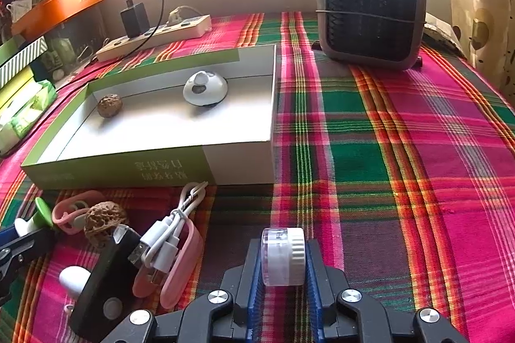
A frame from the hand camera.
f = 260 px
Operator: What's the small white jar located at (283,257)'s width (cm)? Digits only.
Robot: 1.9
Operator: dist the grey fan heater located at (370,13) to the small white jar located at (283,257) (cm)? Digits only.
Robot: 24.5
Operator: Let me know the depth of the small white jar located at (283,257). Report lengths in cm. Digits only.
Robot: 10.4
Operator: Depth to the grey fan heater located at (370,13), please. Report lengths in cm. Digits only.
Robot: 20.8
